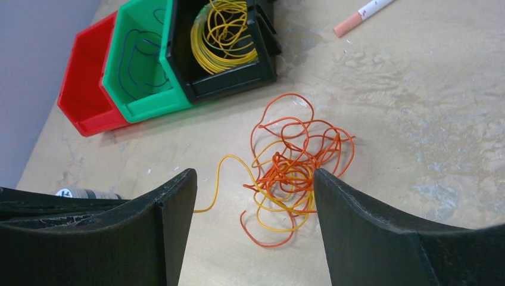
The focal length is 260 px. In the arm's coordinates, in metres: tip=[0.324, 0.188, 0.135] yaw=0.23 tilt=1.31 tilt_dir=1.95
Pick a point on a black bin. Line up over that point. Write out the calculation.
Black bin: pixel (205, 86)
Going straight down, the gripper lands at: (318, 203)
Offset right in the picture: about -0.114 m
Offset up in the picture: about 0.145 m
Picture right, in the arm's axes = (cos(yaw), sin(yaw)) = (cos(0.23), sin(0.23)) = (0.974, 0.228)
Picture up, in the arm's axes = (-sin(yaw), cos(yaw)) = (-0.228, 0.974)
Move = offset right * picture right + offset up * picture up = -0.114 * (0.974, 0.228) + 0.145 * (-0.228, 0.974) = (-0.144, 0.115) m
New position = tip + move = (0.324, 0.188) + (-0.144, 0.115) = (0.180, 0.303) m
Distance to move = sqrt((-0.144)^2 + 0.115^2) = 0.184 m
Lined up already (within 0.02 m)? 0.184 >= 0.02, so no
